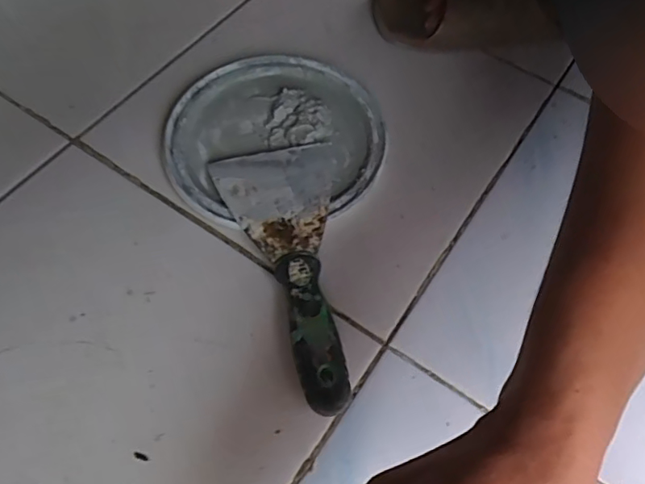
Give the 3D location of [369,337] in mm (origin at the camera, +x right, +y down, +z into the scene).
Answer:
(33, 65, 359)

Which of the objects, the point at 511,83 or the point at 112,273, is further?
the point at 511,83

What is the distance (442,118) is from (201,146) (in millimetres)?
212

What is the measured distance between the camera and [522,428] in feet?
0.602

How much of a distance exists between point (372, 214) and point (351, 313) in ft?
0.264

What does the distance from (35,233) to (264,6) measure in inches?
12.06

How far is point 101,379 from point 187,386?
56 mm

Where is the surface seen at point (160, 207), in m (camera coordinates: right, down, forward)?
(-0.123, -0.026, 0.410)

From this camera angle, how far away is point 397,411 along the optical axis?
33.5 cm

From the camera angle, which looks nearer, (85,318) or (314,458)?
(314,458)

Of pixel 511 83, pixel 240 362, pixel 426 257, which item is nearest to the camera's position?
pixel 240 362

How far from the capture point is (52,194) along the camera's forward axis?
0.417m

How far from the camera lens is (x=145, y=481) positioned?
1.043ft

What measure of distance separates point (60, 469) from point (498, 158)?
38.7 centimetres

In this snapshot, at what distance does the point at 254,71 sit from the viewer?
46.6cm

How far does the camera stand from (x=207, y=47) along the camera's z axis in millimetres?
494

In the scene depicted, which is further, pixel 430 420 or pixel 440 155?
pixel 440 155

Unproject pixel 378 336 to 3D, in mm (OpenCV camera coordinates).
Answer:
(39, 65, 359)

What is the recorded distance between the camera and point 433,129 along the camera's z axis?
0.459m

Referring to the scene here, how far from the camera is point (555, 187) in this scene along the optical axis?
0.418 metres

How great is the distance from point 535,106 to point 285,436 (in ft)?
1.177

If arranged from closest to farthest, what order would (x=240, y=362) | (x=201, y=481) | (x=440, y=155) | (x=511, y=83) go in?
(x=201, y=481) < (x=240, y=362) < (x=440, y=155) < (x=511, y=83)

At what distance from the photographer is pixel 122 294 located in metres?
0.375
